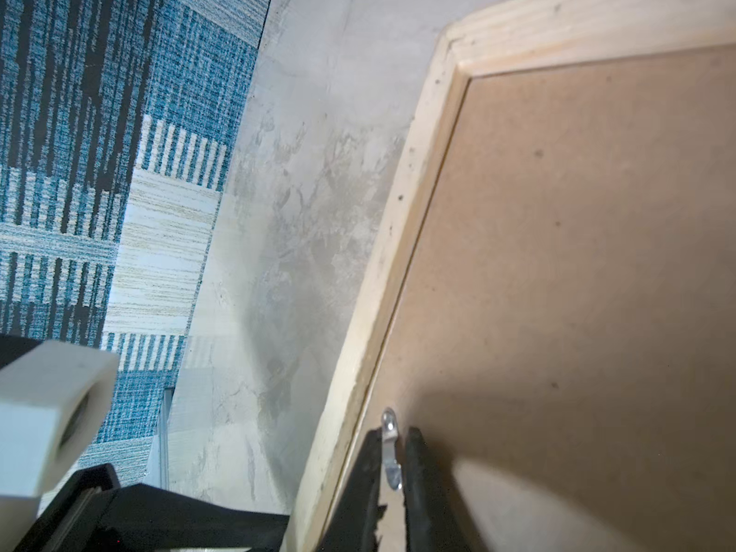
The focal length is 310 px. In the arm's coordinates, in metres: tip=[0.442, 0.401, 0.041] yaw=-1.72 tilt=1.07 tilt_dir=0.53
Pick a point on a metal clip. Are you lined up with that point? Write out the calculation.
Metal clip: pixel (387, 420)
Where the gripper would land if it went straight down: (435, 439)
Offset right in the picture ~ -0.015 m
Offset up in the picture ~ 0.005 m
Picture right, in the arm's axes = (cos(yaw), sin(yaw)) = (cos(-1.72), sin(-1.72)) = (-0.149, -0.989)
Picture up, in the arm's axes = (-sin(yaw), cos(yaw)) = (0.989, -0.149)
Move = offset right * picture right + offset up * picture up = -0.015 * (-0.149, -0.989) + 0.005 * (0.989, -0.149) = (0.007, 0.014) m
Goal = tip + move = (0.442, 0.401) + (0.007, 0.014) = (0.449, 0.415) m
Length of the move = sqrt(0.007**2 + 0.014**2) = 0.016 m
Lined up (within 0.02 m)? 0.016 < 0.02, so yes
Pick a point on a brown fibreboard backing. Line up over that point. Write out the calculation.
Brown fibreboard backing: pixel (613, 357)
Where the gripper would land if it went straight down: (435, 439)
Offset right in the picture ~ 0.057 m
Offset up in the picture ~ 0.024 m
Picture right, in the arm's axes = (cos(yaw), sin(yaw)) = (cos(-1.72), sin(-1.72)) = (-0.149, -0.989)
Picture up, in the arm's axes = (-sin(yaw), cos(yaw)) = (0.989, -0.149)
Move = offset right * picture right + offset up * picture up = 0.057 * (-0.149, -0.989) + 0.024 * (0.989, -0.149) = (0.015, -0.060) m
Goal = tip + move = (0.442, 0.401) + (0.015, -0.060) = (0.457, 0.341) m
Length of the move = sqrt(0.015**2 + (-0.060)**2) = 0.062 m
Lined up to begin with (within 0.02 m)? 0.062 >= 0.02, so no
